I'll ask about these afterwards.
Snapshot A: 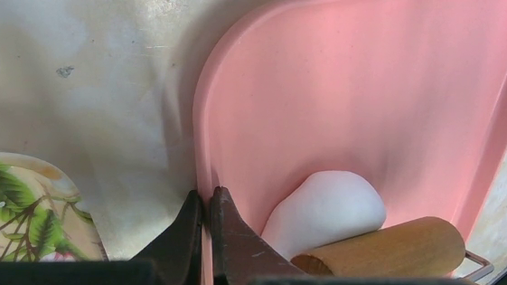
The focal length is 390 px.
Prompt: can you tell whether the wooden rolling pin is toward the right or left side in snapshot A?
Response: right

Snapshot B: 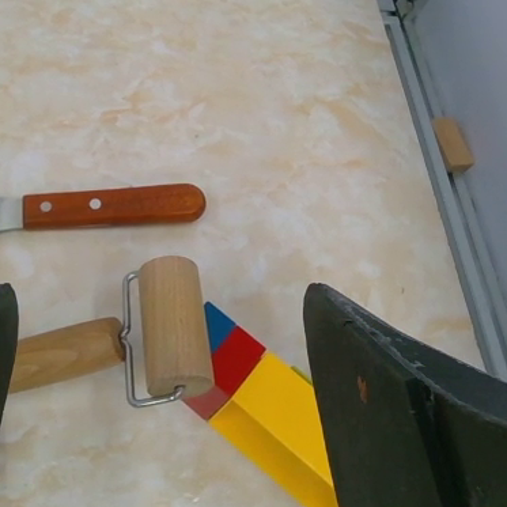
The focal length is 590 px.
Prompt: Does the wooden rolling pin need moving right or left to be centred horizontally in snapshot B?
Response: right

